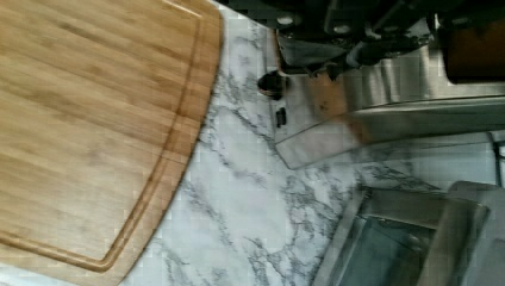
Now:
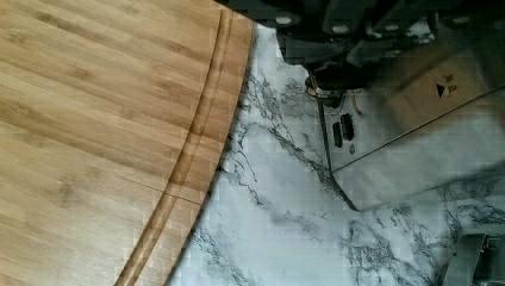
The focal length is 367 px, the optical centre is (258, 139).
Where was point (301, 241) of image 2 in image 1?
[254, 189]
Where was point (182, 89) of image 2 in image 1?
[170, 83]
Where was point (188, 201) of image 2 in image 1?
[177, 162]
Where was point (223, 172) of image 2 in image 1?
[200, 141]
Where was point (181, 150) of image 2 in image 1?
[171, 127]
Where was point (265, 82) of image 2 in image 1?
[230, 75]
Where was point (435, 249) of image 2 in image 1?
[345, 195]
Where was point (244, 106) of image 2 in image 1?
[215, 94]
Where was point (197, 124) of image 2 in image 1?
[181, 108]
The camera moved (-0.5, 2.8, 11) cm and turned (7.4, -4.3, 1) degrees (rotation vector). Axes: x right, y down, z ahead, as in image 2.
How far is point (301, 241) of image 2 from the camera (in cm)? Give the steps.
Match in image 1: (254, 189)
Lens distortion: small
Without the rotation = (254, 189) rotated by (-7.4, 4.3, -1) degrees = (283, 238)
Parallax in x = 283 - 301 = -18 px
Pixels from centre = 283 - 258 = 25 px
Depth = (focal length * move right - pixels from centre * move ahead) / parallax = (367 * (-0.5) - 25 * 11) / (-18) = (-183.5 - 275) / (-18) = -458.5 / (-18) = 25.5 cm
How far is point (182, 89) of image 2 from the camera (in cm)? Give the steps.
Match in image 1: (170, 83)
Lens distortion: small
Without the rotation = (170, 83) rotated by (-7.4, 4.3, -1) degrees = (199, 133)
Parallax in y = 133 - 89 = 44 px
Pixels from centre = 133 - 139 = -6 px
Depth = (focal length * move down - pixels from centre * move ahead) / parallax = (367 * 2.8 - (-6) * 11) / 44 = (1027.6 - (-66)) / 44 = 1093.6 / 44 = 24.9 cm
